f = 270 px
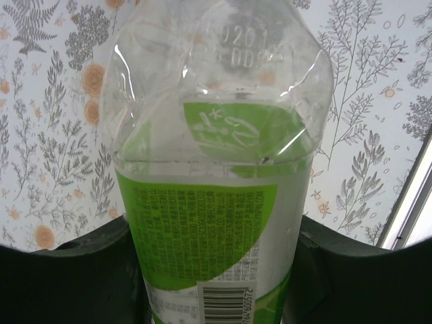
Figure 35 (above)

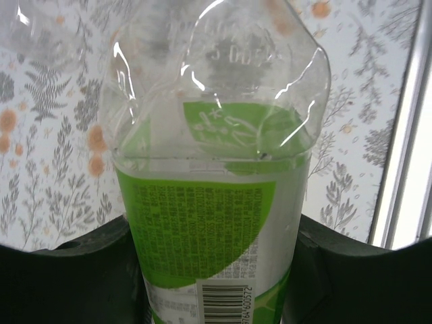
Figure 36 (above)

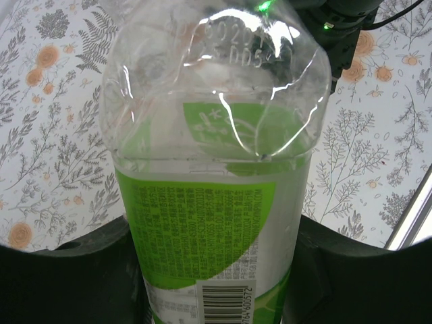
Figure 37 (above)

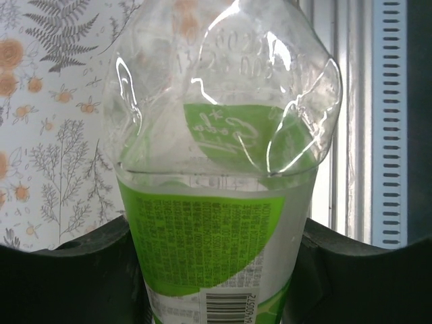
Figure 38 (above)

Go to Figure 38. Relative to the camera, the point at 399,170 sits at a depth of 30.9 cm.
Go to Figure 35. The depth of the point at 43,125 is 38.1 cm.
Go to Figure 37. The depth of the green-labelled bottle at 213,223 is 6.4 cm.
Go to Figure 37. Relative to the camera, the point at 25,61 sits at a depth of 45.0 cm.
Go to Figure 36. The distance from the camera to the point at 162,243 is 7.2 cm.
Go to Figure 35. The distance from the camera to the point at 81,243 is 7.6 cm.
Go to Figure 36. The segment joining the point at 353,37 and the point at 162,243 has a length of 33.3 cm.
